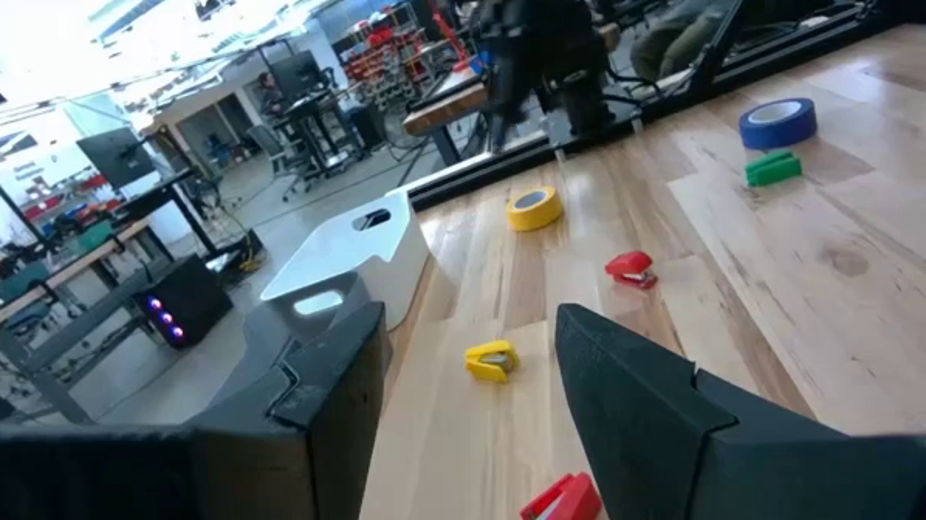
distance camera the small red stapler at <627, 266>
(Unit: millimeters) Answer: Seen from the camera, the small red stapler at <627, 266> lies at a depth of 402 millimetres.
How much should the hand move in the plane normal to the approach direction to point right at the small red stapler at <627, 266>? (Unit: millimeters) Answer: The in-plane displacement from the gripper axis to the small red stapler at <627, 266> amounts to 144 millimetres to the right and 96 millimetres down.
